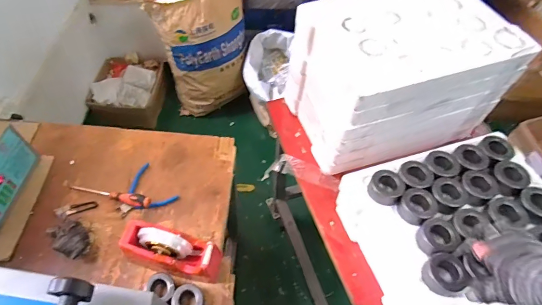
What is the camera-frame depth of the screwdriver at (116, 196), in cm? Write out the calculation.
Edge pixels: (68, 186), (150, 198)
True size across the view ≈ 20.3 cm
Size in pixels = √((150 - 68)² + (198 - 186)²) = 83 px
Focal length ≈ 350 px
Distance from the camera = focal length × true size / size in pixels = 350 × 20.3 / 83 = 85.6 cm
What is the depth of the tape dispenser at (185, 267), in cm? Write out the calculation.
Edge pixels: (121, 236), (220, 267)
True size across the view ≈ 21.8 cm
Size in pixels = √((220 - 121)² + (267 - 236)²) = 104 px
Distance from the camera = focal length × true size / size in pixels = 350 × 21.8 / 104 = 73.4 cm
